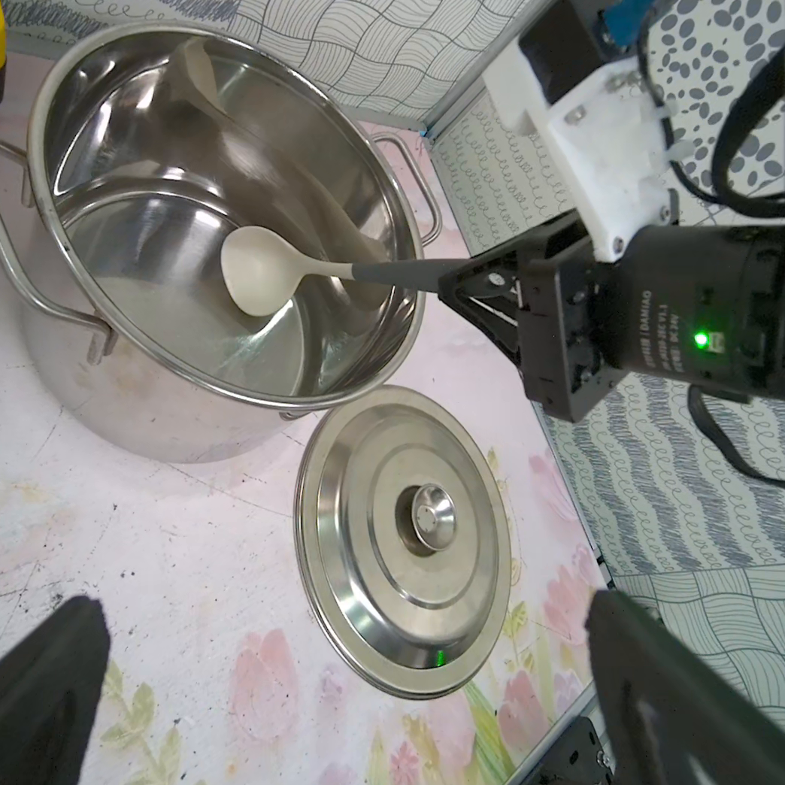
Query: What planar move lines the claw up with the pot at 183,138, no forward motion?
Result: Left 138 millimeters, up 34 millimeters
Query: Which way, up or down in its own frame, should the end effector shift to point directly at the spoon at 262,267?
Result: Down
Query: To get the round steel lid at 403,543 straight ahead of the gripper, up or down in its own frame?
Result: Down
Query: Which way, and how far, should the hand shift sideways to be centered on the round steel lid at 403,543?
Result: Right 54 millimeters
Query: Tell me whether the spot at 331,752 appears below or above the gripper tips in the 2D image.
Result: Below
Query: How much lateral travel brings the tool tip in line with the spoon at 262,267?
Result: Left 76 millimeters
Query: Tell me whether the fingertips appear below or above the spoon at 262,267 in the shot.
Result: Below
